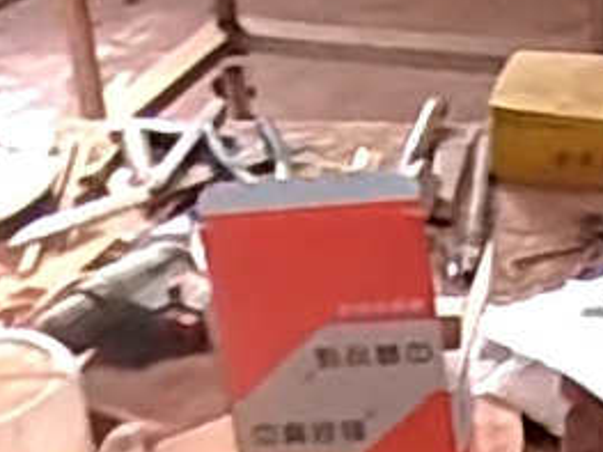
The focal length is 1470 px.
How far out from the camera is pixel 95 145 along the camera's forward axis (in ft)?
4.343

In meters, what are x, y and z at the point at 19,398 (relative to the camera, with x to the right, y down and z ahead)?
(-0.148, 0.090, 0.767)

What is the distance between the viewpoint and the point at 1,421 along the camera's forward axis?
0.743 m

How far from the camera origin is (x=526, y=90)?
1.231 meters

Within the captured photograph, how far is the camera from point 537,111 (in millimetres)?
1224

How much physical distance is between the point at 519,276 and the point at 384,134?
250 millimetres

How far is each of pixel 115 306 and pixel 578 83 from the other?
1.491ft

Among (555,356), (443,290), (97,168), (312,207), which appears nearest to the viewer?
(312,207)

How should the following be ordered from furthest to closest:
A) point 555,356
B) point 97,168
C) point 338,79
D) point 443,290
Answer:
point 338,79 > point 97,168 > point 443,290 > point 555,356

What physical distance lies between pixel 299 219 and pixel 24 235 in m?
0.518

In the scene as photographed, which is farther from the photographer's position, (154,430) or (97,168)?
(97,168)

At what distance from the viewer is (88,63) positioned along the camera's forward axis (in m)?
2.310

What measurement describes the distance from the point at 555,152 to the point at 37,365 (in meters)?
0.584

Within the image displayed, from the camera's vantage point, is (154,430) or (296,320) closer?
(296,320)

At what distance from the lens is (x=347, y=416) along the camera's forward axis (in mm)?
787

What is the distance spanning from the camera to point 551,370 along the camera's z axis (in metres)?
0.935

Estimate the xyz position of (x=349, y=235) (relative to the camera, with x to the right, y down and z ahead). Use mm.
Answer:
(24, 5, 740)

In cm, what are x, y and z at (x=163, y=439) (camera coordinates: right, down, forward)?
(-8.8, 13.6, 94.2)

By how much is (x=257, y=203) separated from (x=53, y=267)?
0.460 m

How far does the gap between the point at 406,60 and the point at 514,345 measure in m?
1.705

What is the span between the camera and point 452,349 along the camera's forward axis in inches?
33.75

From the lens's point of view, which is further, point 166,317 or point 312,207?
point 166,317

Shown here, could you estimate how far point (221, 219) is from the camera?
73.5 centimetres
